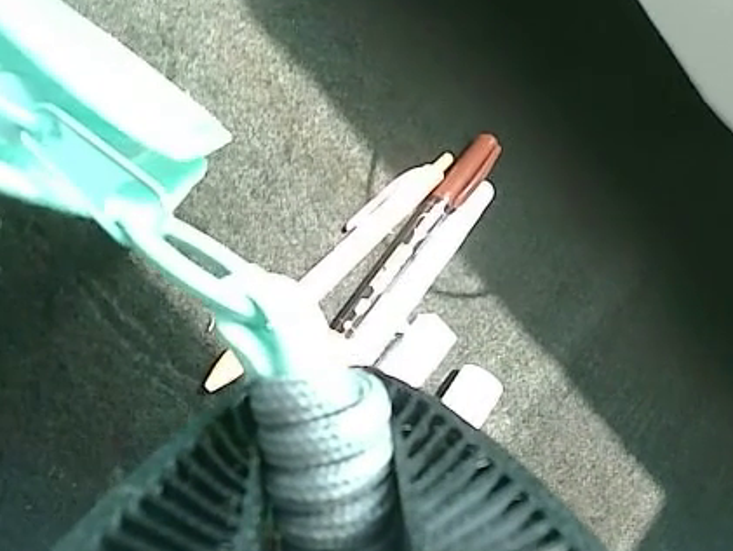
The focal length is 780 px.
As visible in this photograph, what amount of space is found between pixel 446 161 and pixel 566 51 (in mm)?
93

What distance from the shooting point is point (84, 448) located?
299 millimetres

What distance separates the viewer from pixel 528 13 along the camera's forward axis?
1.276ft

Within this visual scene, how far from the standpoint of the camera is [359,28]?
13.97 inches

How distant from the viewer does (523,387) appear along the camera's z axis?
1.201 ft

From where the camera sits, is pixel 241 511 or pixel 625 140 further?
pixel 625 140

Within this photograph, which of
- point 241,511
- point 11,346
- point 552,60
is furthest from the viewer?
point 552,60

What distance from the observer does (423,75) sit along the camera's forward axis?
364mm

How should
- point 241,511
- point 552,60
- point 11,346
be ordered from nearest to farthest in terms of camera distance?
1. point 241,511
2. point 11,346
3. point 552,60

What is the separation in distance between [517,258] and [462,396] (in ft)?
0.24

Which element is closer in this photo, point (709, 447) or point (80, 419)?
point (80, 419)

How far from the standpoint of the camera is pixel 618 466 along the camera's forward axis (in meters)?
0.38

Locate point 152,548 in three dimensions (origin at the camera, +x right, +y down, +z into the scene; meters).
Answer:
(-0.023, 0.030, 0.087)

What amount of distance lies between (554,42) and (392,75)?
0.09m

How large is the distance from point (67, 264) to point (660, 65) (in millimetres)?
314

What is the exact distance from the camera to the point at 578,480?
37.4cm

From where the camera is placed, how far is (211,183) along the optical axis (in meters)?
0.33

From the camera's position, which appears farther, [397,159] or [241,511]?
[397,159]

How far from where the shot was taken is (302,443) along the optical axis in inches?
3.99

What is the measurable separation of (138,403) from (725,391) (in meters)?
0.30

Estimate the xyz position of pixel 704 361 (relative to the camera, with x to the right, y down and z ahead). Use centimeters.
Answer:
(17.8, 4.5, 40.7)

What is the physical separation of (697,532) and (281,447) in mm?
361

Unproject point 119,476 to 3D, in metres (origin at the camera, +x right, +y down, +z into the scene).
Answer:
(-0.093, 0.076, 0.303)
